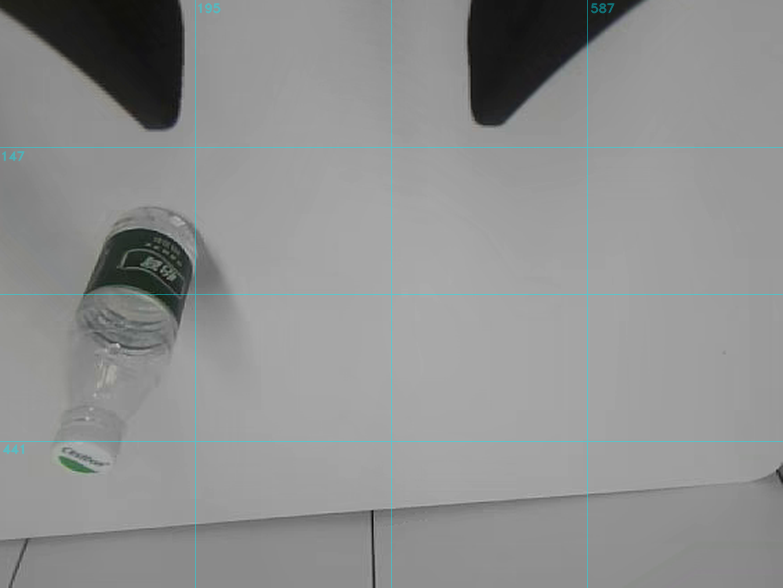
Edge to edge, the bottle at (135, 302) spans 5.4 cm.
